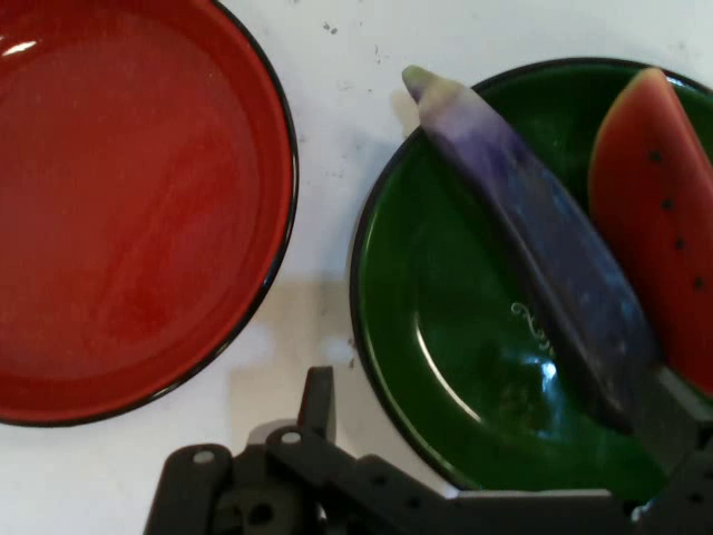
Input: Give the depth of pixel (124, 436) relative to the camera. Reply in plain English.
Output: Pixel (124, 436) sits about 35.5cm away.
Input: How far does pixel (57, 35) lie from the point of view of this shot? Reply in plain English.
Output: Around 38.0cm.
Input: Work out how far pixel (411, 108) is from the camera's viewpoint. Reply in plain English.
Output: Approximately 37.2cm.
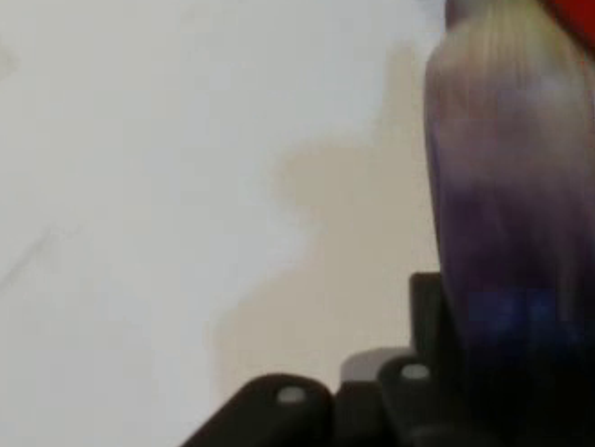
Input: Give the depth of pixel (318, 217) relative to the camera. Reply in plain English.
Output: Pixel (318, 217) sits about 37.8cm away.
Input: How far does pixel (146, 4) lie from the point of view of this shot? Reply in plain English.
Output: Around 40.3cm.
Input: Work out how far pixel (264, 435) is from the camera's viewpoint. Reply in plain English.
Output: Approximately 12.9cm.
